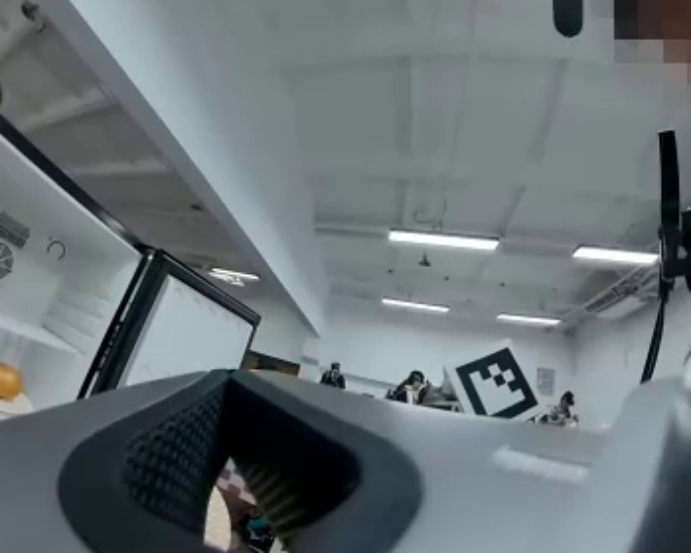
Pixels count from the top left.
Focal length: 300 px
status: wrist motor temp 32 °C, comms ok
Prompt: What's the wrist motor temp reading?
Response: 32 °C

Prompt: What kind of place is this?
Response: A large white indoor room with strip lights on the ceiling.

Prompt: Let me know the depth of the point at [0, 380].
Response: 0.30 meters

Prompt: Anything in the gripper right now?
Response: Nothing visible in it

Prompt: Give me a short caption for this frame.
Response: Upward wrist-camera view of a workroom

